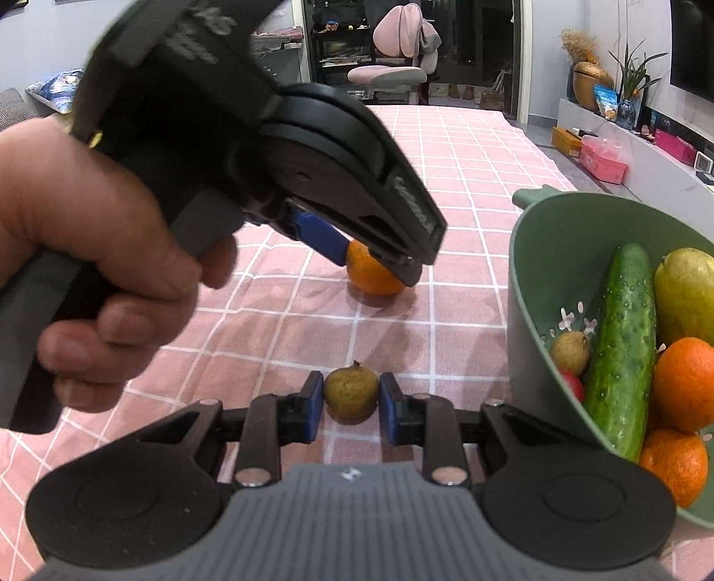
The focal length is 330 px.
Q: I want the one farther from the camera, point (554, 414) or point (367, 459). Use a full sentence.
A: Between point (554, 414) and point (367, 459), the more distant from the lens is point (367, 459).
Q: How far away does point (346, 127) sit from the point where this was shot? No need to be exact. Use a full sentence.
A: The range from the camera to point (346, 127) is 69 mm.
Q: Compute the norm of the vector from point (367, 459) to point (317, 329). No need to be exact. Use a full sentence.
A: The estimated distance from point (317, 329) to point (367, 459) is 89 mm.
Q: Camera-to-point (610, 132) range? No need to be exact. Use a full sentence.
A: The depth of point (610, 132) is 1353 mm.
